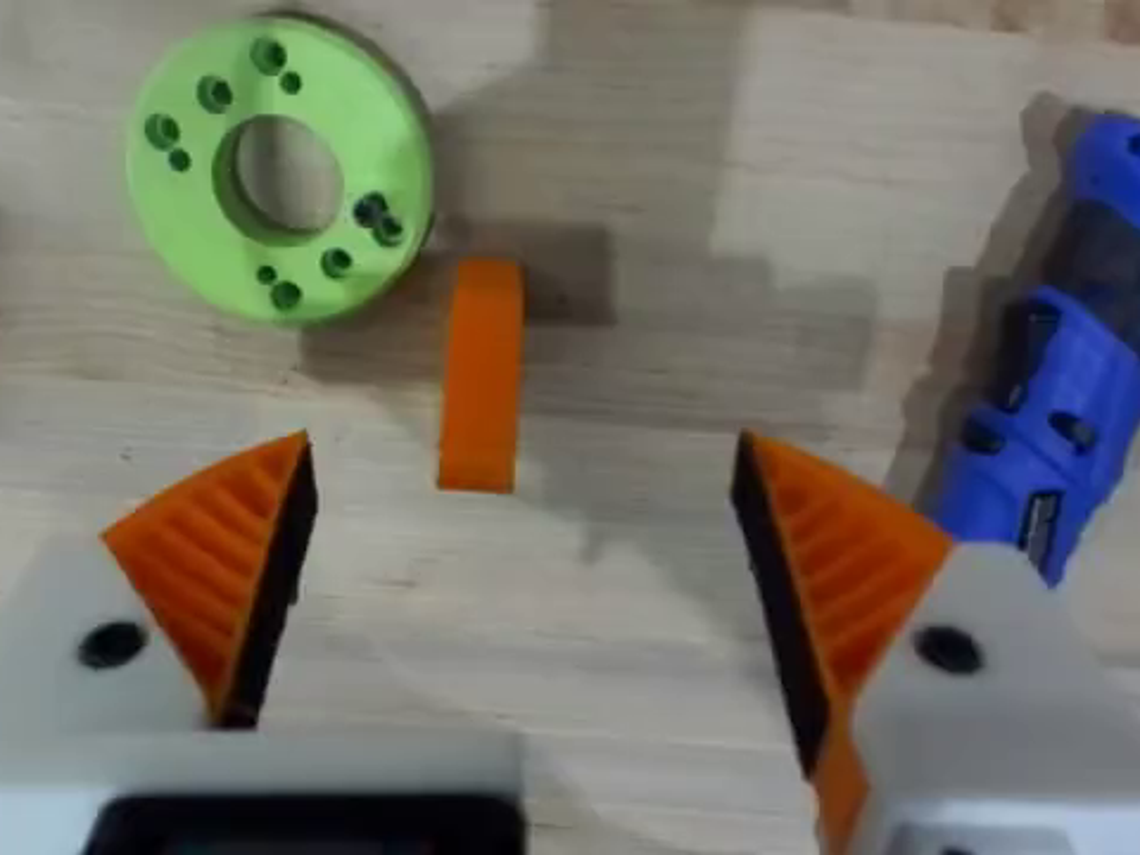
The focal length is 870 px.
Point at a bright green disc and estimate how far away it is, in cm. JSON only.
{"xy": [267, 67], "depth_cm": 24.4}
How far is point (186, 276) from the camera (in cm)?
26.4
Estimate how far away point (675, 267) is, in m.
0.283
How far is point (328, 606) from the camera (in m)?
0.339
